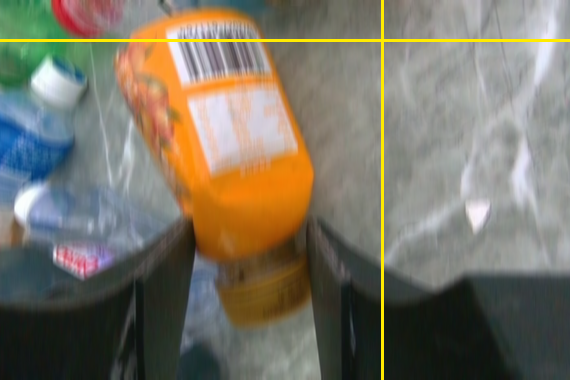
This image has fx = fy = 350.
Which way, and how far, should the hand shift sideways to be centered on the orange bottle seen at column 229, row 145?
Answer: Left 0.7 cm
